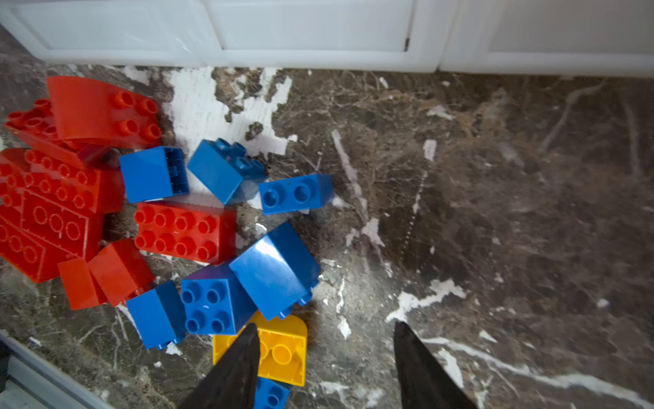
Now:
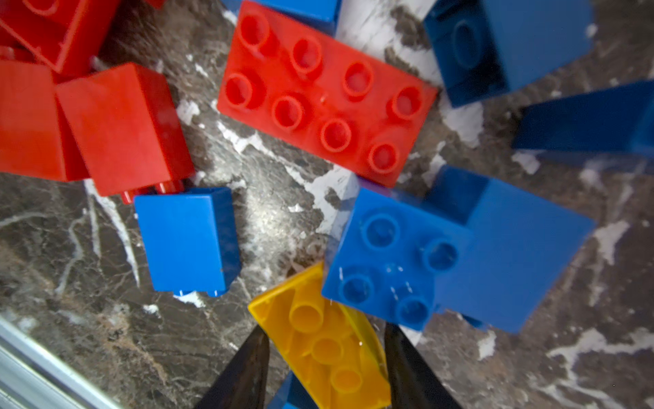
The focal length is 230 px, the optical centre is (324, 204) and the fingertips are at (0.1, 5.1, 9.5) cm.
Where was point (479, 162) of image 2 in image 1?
[278, 218]
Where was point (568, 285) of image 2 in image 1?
[367, 268]
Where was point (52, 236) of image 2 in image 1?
[105, 336]
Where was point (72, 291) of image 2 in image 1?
[120, 366]
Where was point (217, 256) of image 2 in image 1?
[166, 318]
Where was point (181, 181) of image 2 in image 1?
[147, 285]
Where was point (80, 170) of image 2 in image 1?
[105, 296]
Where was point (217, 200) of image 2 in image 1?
[160, 289]
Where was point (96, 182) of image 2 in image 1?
[109, 300]
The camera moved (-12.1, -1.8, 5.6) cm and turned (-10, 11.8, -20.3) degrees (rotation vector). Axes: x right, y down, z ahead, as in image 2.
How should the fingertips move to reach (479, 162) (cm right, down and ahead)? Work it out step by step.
Same point in image 1: (278, 218)
Lens distortion: small
Corrected for the turn = (278, 218) rotated by (10, -11.8, 20.3) degrees = (231, 151)
Disparity in x = 231 - 479 = -248 px
Pixels from centre = 231 - 324 = -93 px
Depth = (focal length * move right - pixels from centre * move ahead) / disparity = (230 * (-12.1) - (-93) * 5.6) / (-248) = (-2783 - (-520.8)) / (-248) = -2262.2 / (-248) = 9.1 cm
Right of the camera = (x - centre x) * depth / focal length = (479 - 324) * 9.1 / 230 = 6.1 cm
Down from the camera = (y - centre y) * depth / focal length = (162 - 204) * 9.1 / 230 = -1.7 cm
Offset = (right, down, depth) - fingertips = (6.1, -1.7, 9.1) - (0.1, 5.1, 9.5) = (6.0, -6.8, -0.4) cm
Would the fingertips close on that exact spot? no
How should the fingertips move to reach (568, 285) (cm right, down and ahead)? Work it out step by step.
Same point in image 1: (367, 268)
Lens distortion: small
Corrected for the turn = (367, 268) rotated by (10, -11.8, 20.3) degrees = (303, 229)
Disparity in x = 303 - 568 = -265 px
Pixels from centre = 303 - 324 = -21 px
Depth = (focal length * move right - pixels from centre * move ahead) / disparity = (230 * (-12.1) - (-21) * 5.6) / (-265) = (-2783 - (-117.6)) / (-265) = -2665.4 / (-265) = 10.1 cm
Right of the camera ~ 10.8 cm
Down from the camera ~ 3.3 cm
Offset = (right, down, depth) - fingertips = (10.8, 3.3, 10.1) - (0.1, 5.1, 9.5) = (10.7, -1.8, 0.6) cm
Would the fingertips close on that exact spot? no
